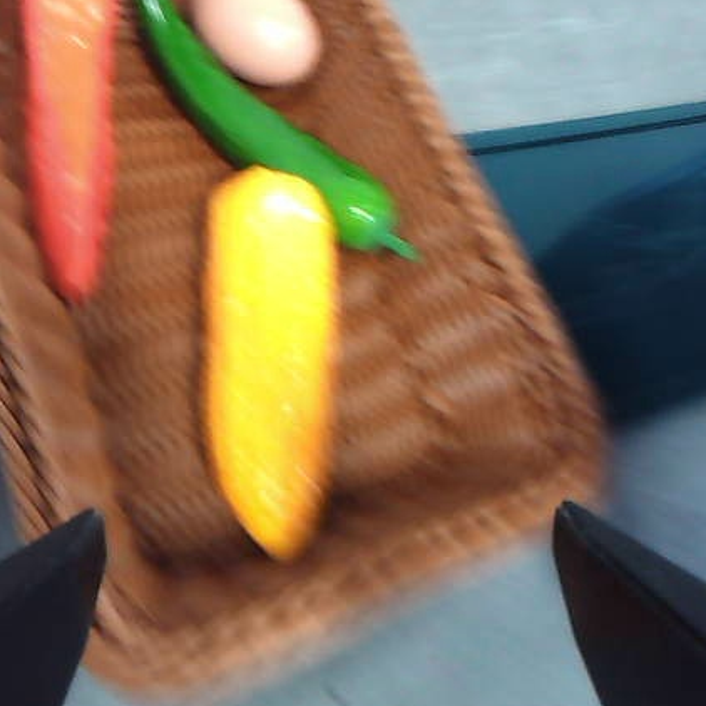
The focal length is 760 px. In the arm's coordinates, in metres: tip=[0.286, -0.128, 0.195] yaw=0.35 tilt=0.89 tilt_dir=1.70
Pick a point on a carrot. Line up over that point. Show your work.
Carrot: at (66, 101)
Going straight down, the gripper lands at: (239, 628)
Gap right in the image ≈ -0.074 m
Gap up in the image ≈ 0.180 m
Image right, in the arm's axes = (cos(yaw), sin(yaw)) = (cos(0.35), sin(0.35)) = (0.939, 0.343)
Image up, in the arm's axes = (-sin(yaw), cos(yaw)) = (-0.343, 0.939)
Move = gap right * image right + gap up * image up = -0.074 * (0.939, 0.343) + 0.180 * (-0.343, 0.939) = (-0.131, 0.144) m
Target = tip + move = (0.286, -0.128) + (-0.131, 0.144) = (0.155, 0.016) m
Distance to move = sqrt((-0.131)^2 + 0.144^2) = 0.195 m
Lined up already (within 0.02 m)? 0.195 >= 0.02, so no
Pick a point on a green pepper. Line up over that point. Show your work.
Green pepper: at (261, 127)
Going straight down, the gripper lands at: (239, 628)
Gap right in the image ≈ 0.001 m
Gap up in the image ≈ 0.204 m
Image right, in the arm's axes = (cos(yaw), sin(yaw)) = (cos(0.35), sin(0.35)) = (0.939, 0.343)
Image up, in the arm's axes = (-sin(yaw), cos(yaw)) = (-0.343, 0.939)
Move = gap right * image right + gap up * image up = 0.001 * (0.939, 0.343) + 0.204 * (-0.343, 0.939) = (-0.069, 0.192) m
Target = tip + move = (0.286, -0.128) + (-0.069, 0.192) = (0.217, 0.064) m
Distance to move = sqrt((-0.069)^2 + 0.192^2) = 0.204 m
Lined up already (within 0.02 m)? 0.204 >= 0.02, so no
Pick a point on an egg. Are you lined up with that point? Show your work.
Egg: at (256, 27)
Going straight down, the gripper lands at: (239, 628)
Gap right in the image ≈ -0.005 m (measured in the arm's xy plane; from this camera angle, the point appears right of the landing spot)
Gap up in the image ≈ 0.249 m
Image right, in the arm's axes = (cos(yaw), sin(yaw)) = (cos(0.35), sin(0.35)) = (0.939, 0.343)
Image up, in the arm's axes = (-sin(yaw), cos(yaw)) = (-0.343, 0.939)
Move = gap right * image right + gap up * image up = -0.005 * (0.939, 0.343) + 0.249 * (-0.343, 0.939) = (-0.090, 0.232) m
Target = tip + move = (0.286, -0.128) + (-0.090, 0.232) = (0.196, 0.104) m
Distance to move = sqrt((-0.090)^2 + 0.232^2) = 0.249 m
Lined up (within 0.02 m)? 0.249 >= 0.02, so no
